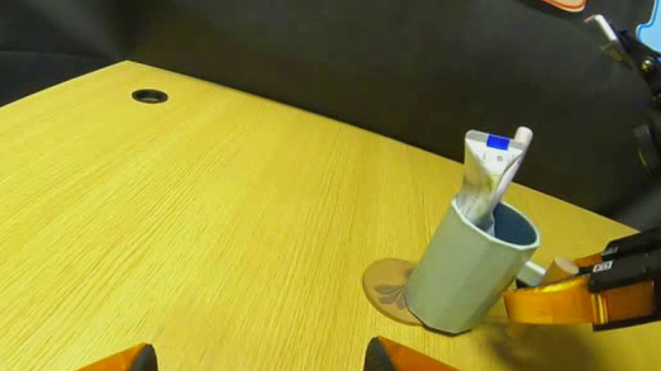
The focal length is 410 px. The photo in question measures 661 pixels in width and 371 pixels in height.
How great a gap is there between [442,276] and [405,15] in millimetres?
426

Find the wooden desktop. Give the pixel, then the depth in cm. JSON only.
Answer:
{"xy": [90, 224], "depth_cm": 28.6}

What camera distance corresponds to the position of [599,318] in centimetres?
21.0

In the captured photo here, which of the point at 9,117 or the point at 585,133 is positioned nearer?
the point at 9,117

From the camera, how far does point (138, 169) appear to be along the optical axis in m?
0.373

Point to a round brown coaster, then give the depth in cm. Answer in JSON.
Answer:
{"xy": [385, 286], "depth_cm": 33.7}

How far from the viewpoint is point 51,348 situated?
18.3cm

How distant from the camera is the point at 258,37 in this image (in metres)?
0.565

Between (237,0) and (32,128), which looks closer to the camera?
(32,128)

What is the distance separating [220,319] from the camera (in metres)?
0.256

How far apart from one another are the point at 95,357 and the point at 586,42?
742mm

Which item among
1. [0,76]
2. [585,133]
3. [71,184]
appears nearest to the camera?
[71,184]

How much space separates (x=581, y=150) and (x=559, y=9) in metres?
0.270

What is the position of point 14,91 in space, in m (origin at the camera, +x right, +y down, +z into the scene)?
(-0.504, -0.178, 0.494)

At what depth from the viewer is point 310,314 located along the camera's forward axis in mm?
288

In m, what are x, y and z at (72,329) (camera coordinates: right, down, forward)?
(-0.158, 0.105, 0.202)

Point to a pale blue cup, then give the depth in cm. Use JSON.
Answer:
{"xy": [466, 271], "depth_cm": 27.7}

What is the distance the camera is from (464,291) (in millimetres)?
283

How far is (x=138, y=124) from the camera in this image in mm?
448

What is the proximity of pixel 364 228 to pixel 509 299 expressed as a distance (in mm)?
173
